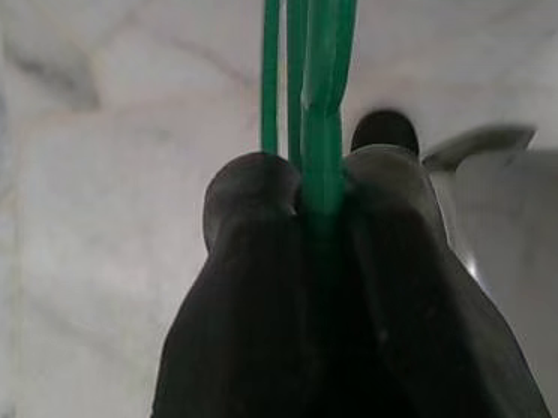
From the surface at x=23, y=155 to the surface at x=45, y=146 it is 3 cm.
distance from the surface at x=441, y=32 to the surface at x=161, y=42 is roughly 29 cm
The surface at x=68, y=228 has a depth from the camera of 65 cm.
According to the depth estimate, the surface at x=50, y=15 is 61 cm from the camera.
